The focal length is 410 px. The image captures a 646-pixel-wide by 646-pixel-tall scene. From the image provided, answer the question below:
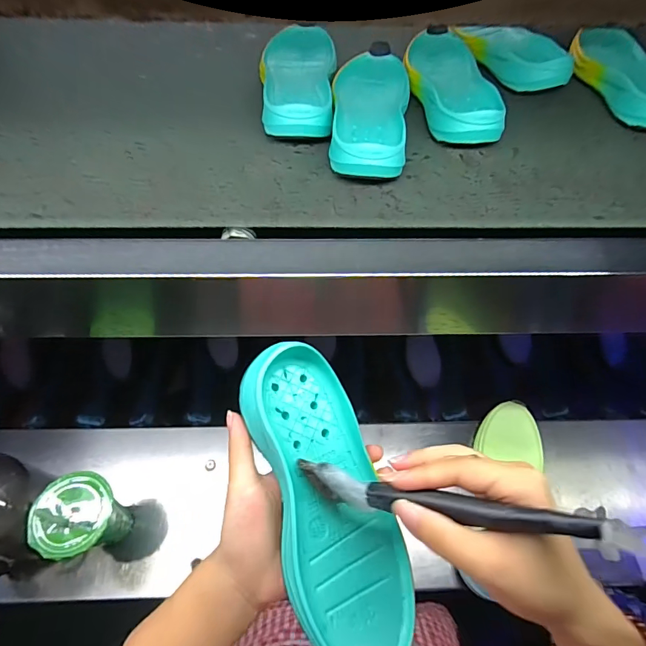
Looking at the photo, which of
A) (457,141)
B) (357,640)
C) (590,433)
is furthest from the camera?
(590,433)

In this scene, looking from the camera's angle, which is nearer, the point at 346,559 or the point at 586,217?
the point at 346,559

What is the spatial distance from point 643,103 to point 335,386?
0.473 m

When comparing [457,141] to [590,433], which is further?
[590,433]

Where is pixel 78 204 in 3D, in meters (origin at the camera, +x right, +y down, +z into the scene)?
(-0.224, -0.109, 0.374)

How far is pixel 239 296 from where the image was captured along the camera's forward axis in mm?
823

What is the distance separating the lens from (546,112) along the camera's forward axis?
1.580 ft

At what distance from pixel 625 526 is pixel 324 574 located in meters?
0.569

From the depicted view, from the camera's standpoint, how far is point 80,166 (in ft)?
1.319

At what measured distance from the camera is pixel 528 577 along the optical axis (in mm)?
203

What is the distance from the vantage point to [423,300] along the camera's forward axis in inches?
30.89

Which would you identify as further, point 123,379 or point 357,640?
point 123,379

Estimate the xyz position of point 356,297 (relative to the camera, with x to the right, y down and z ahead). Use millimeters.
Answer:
(63, -47, 768)

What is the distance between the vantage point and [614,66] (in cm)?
49.9

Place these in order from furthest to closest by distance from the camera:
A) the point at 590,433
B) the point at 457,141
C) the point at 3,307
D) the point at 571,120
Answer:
the point at 590,433, the point at 3,307, the point at 571,120, the point at 457,141

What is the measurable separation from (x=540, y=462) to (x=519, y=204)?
44.3cm

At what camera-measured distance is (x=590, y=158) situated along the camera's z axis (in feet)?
1.433

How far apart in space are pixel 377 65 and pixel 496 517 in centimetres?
48.5

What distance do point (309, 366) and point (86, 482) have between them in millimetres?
381

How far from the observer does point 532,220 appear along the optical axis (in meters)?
0.376

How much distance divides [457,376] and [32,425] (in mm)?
798

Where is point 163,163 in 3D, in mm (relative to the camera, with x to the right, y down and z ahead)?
(-159, -160, 407)

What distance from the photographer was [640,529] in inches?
23.78
